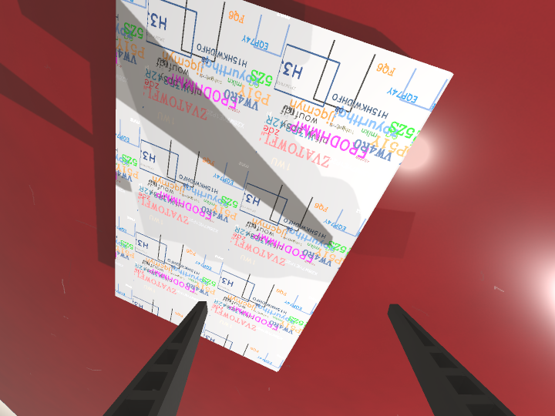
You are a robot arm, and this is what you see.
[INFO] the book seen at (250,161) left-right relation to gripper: left
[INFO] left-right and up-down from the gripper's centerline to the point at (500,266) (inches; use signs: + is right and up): [4.3, 0.2]
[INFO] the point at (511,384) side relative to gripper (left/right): right
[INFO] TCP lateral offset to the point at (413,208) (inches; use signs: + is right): 2.5
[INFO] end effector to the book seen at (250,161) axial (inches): 1.4
